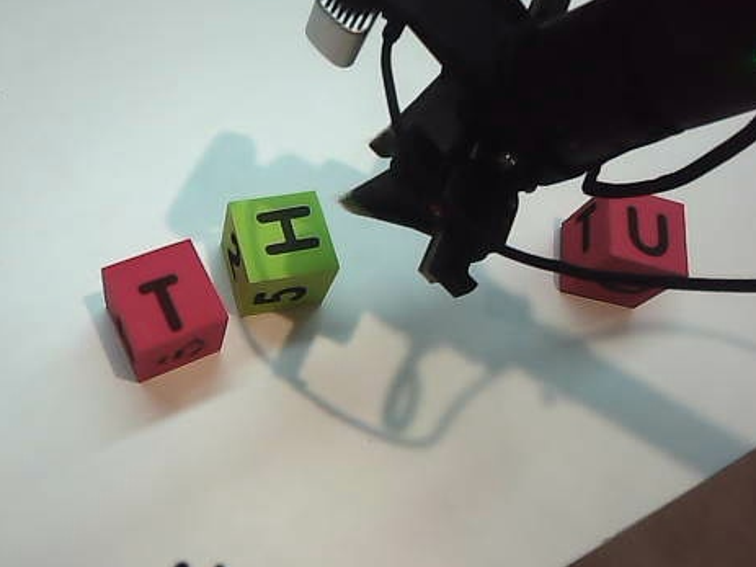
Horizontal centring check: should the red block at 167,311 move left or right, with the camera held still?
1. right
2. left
1
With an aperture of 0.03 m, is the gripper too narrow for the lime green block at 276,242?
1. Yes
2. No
1
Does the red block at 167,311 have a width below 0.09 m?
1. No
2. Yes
2
